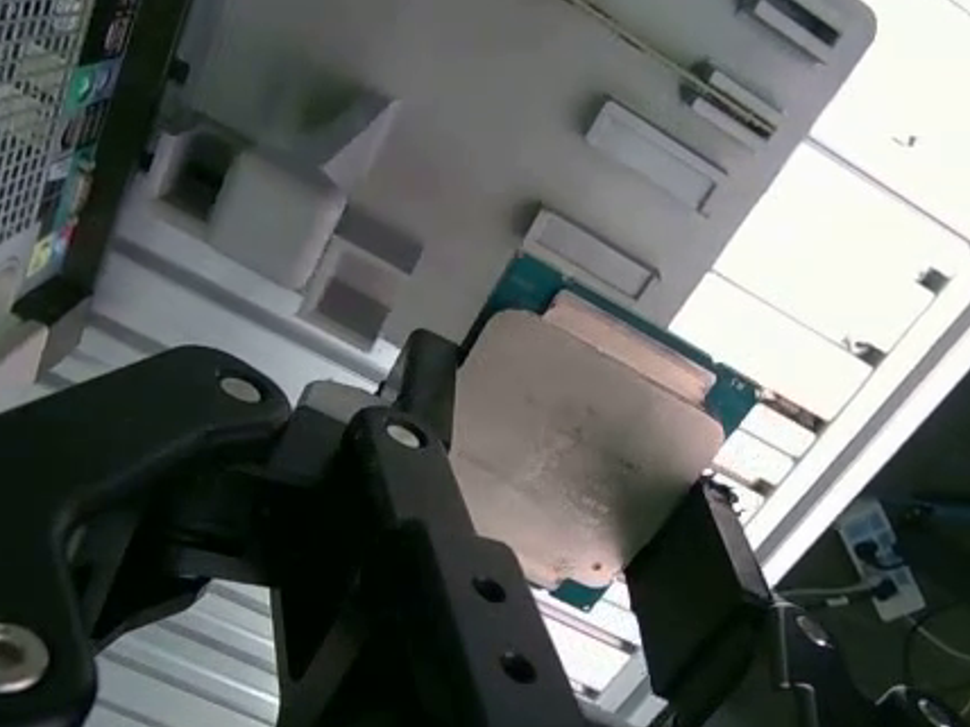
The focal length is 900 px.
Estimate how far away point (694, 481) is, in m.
0.146
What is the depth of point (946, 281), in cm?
38.2
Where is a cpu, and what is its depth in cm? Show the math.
Pixel: (583, 438)
Edge pixels: (458, 385), (674, 505)
Size in pixels = √((674 − 458)² + (505 − 385)²) = 247 px
True size ≈ 4.1 cm
Depth = focal length × true size ÷ size in pixels = 900 × 4.1 ÷ 247 = 14.9 cm
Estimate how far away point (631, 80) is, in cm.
33.9
